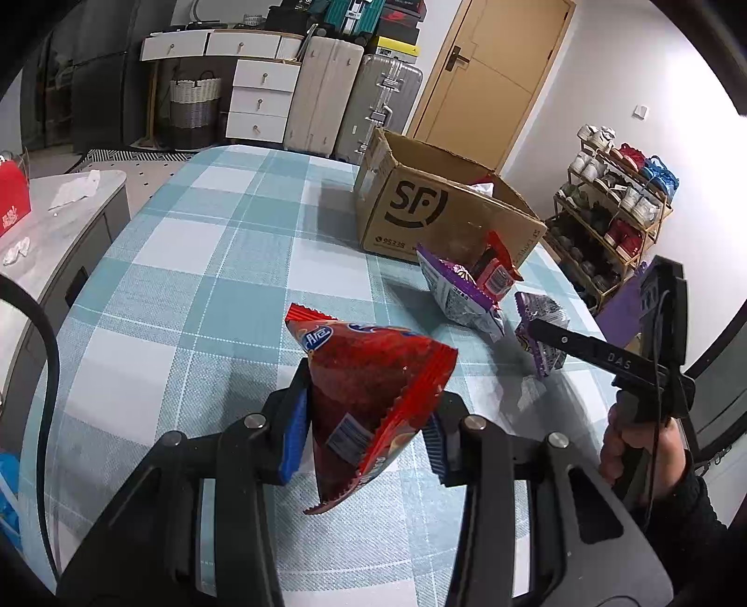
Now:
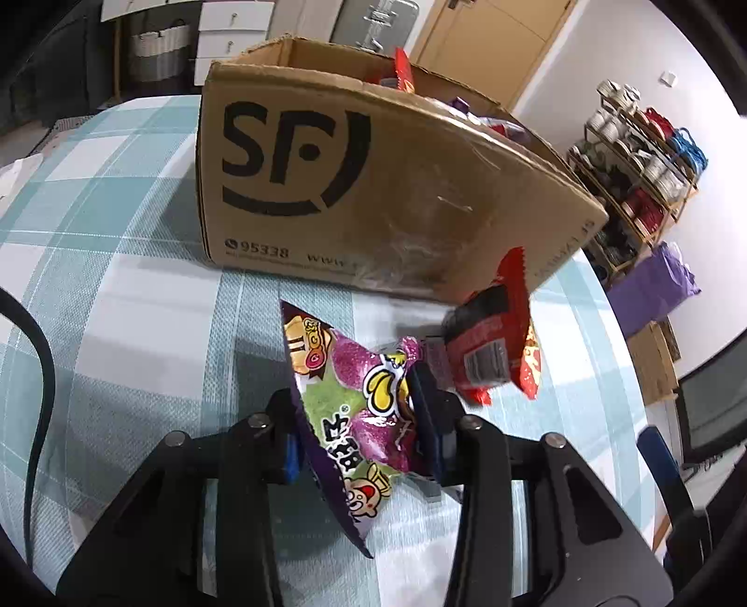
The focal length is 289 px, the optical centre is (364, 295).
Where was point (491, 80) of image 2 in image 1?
[487, 137]
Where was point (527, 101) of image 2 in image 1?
[520, 153]
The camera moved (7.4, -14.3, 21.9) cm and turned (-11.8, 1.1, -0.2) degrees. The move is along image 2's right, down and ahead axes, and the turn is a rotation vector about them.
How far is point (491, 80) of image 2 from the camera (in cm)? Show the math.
In image 1: (487, 137)
Lens distortion: too large to triangulate
Depth: about 197.6 cm
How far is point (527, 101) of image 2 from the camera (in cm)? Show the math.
In image 1: (520, 153)
Lens distortion: too large to triangulate
Depth: about 211.7 cm
